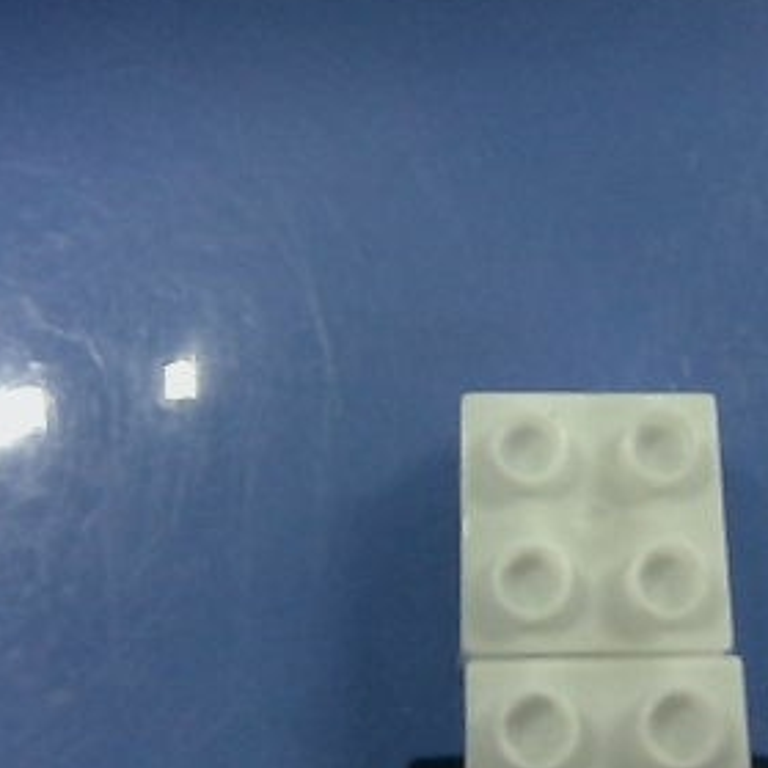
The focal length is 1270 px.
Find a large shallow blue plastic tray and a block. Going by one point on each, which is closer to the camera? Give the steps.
Large shallow blue plastic tray: at (359, 72), depth ≈ 19.5 cm
Block: at (593, 494), depth ≈ 15.3 cm
Compare the depths: 15.3 < 19.5
Closer: block
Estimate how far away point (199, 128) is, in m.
0.19
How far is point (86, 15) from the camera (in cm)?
19.6
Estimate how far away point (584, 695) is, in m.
0.14
